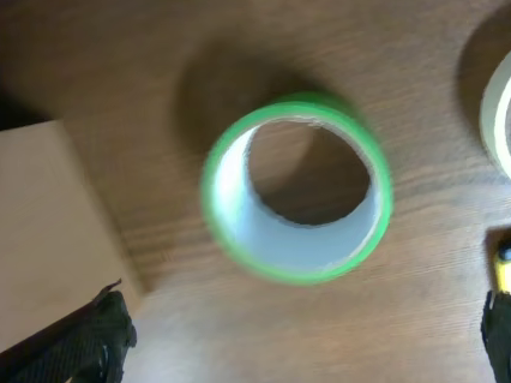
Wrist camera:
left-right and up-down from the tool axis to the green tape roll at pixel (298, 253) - left: 0.3 inches; down: 2.4 inches
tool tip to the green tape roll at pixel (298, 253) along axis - 4.1 inches
